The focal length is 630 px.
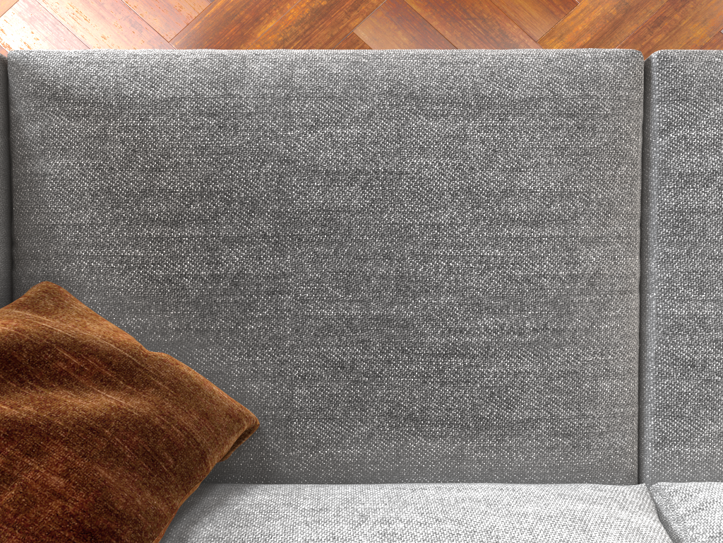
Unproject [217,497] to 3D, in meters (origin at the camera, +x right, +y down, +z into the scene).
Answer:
(-0.25, 0.36, 1.08)

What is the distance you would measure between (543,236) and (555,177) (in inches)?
4.3

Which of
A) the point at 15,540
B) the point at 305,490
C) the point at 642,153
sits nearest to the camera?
the point at 15,540

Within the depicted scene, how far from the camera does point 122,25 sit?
4.99 ft

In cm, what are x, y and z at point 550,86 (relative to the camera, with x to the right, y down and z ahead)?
(35, -37, 116)

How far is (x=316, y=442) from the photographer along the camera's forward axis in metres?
1.18

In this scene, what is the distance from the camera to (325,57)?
1189 mm

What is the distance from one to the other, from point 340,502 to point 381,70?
0.78 meters

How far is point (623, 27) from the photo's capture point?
152 centimetres

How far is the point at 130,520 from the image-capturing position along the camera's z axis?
88 cm

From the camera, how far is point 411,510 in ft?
3.41

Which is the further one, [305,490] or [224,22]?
[224,22]

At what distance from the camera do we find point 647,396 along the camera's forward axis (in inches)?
47.3

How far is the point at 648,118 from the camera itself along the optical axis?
119 cm

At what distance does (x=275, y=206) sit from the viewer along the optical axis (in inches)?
45.4

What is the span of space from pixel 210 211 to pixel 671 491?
98 centimetres

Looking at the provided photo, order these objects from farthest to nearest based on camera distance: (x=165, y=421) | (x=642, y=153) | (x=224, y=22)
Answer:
(x=224, y=22)
(x=642, y=153)
(x=165, y=421)

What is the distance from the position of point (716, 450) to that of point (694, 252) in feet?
1.22

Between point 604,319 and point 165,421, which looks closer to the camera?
point 165,421

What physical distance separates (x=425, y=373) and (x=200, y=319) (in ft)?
1.41

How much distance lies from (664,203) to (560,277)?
244mm

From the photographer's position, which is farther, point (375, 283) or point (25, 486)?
point (375, 283)

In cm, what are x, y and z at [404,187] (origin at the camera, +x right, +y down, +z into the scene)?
(8, -18, 116)
